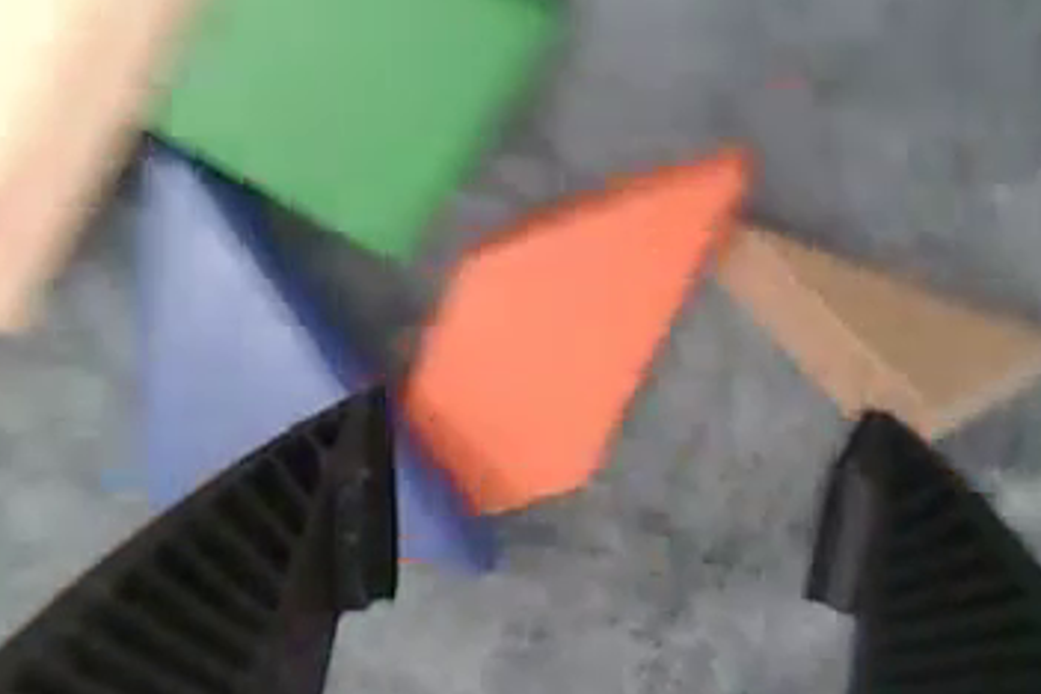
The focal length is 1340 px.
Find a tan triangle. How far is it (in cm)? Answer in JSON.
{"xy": [897, 336], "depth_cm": 16.0}
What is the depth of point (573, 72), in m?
0.158
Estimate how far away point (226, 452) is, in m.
0.173
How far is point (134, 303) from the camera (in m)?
0.174
